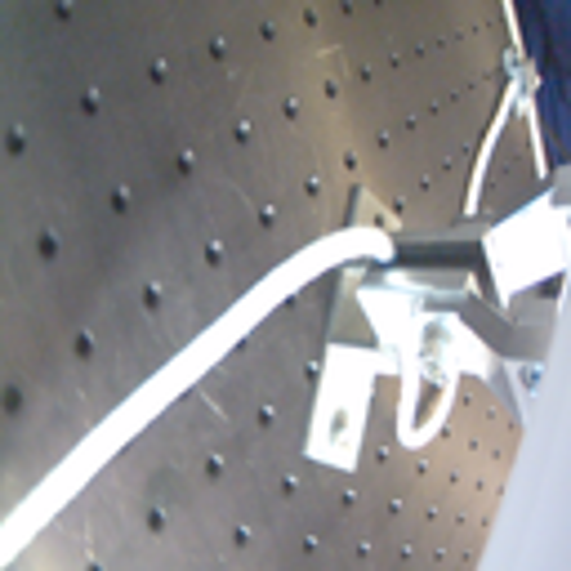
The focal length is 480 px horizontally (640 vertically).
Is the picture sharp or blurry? Somewhat blurry
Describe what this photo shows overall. A metal surface covered with rows of small holes fills most of the view. A thick white cable runs across it from the lower left to a metal assembly with bracket-like pieces on the right. A thinner white cord or wire is near the top right, and a pale surface fills the lower right corner.
What's the depth of the spot at pixel (x=180, y=341) in this frame? A rough figure will do. 150 mm.
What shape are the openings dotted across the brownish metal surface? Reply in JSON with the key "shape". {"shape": "round"}
